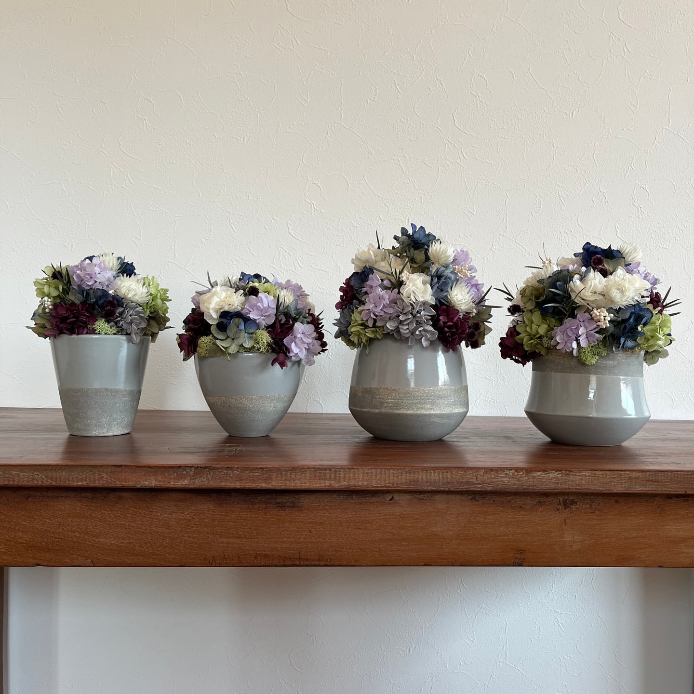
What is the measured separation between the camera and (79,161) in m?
1.07

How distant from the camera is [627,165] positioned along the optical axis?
107 centimetres

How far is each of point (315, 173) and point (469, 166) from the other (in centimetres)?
29

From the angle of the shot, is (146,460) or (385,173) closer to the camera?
(146,460)

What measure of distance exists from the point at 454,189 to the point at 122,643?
106 centimetres

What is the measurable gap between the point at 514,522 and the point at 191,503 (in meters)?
0.34

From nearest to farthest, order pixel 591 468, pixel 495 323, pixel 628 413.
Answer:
pixel 591 468 → pixel 628 413 → pixel 495 323

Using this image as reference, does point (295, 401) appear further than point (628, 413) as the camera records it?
Yes

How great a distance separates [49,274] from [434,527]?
1.91 feet

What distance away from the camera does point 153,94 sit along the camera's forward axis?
1072 millimetres

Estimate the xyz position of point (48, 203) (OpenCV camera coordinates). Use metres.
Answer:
(-0.56, -0.27, 1.07)

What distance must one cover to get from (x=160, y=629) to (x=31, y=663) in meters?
0.24

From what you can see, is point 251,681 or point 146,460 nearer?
point 146,460

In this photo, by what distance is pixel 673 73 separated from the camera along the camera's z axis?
1.07 meters

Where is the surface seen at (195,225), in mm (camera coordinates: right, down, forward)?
(-286, -230, 1066)

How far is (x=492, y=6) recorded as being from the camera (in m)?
1.07

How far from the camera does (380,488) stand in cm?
58

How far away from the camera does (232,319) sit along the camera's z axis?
2.36ft

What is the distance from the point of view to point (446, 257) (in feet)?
2.50

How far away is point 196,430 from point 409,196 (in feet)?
1.91

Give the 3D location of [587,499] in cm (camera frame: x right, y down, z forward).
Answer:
(26, 16, 60)

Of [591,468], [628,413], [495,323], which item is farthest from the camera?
[495,323]

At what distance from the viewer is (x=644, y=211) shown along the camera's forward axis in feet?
3.51
